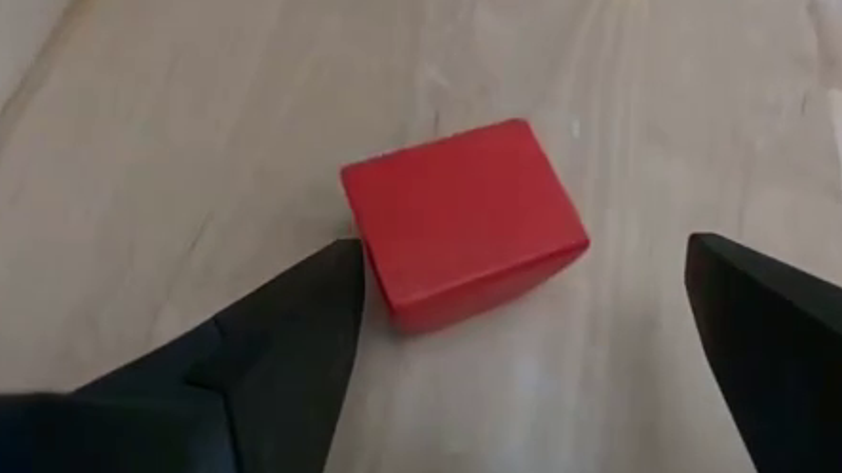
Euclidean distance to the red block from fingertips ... 1 cm
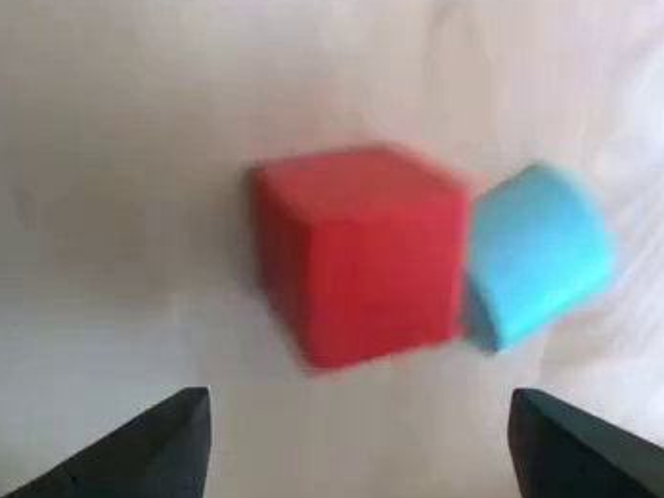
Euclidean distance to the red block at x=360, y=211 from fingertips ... 4 cm
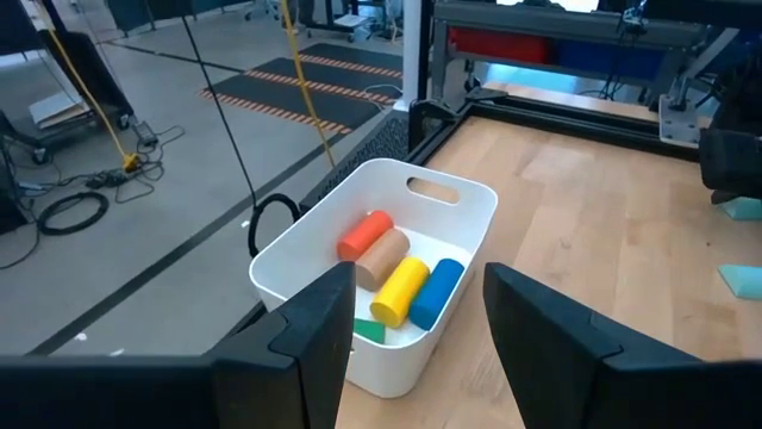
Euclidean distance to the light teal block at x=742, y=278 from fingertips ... 41 cm
